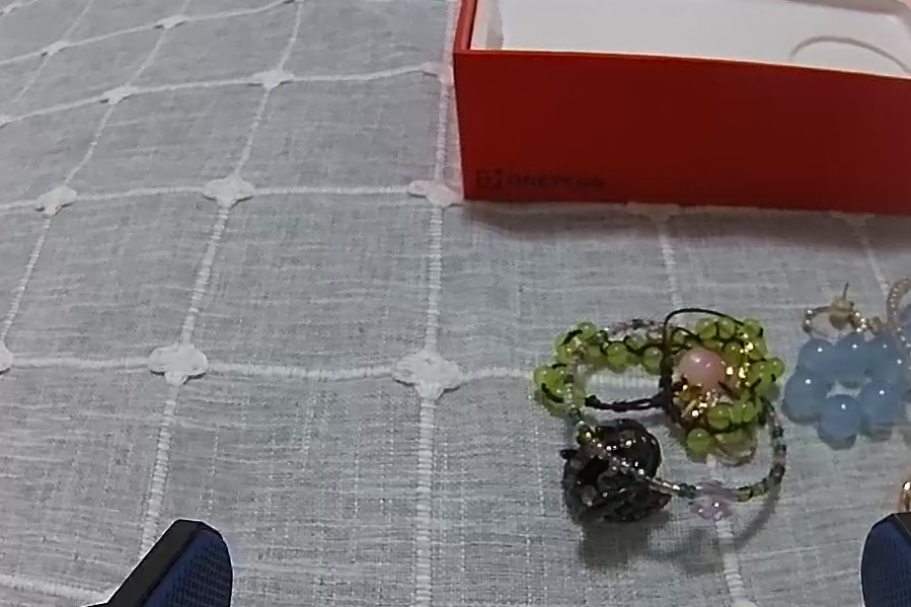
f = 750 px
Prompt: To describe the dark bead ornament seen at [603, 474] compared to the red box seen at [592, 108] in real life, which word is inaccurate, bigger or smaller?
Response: bigger

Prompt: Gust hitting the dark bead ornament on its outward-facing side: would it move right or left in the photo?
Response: left

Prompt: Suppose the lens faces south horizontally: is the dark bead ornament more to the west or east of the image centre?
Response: west

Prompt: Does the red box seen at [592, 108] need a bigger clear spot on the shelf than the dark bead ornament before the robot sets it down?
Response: yes

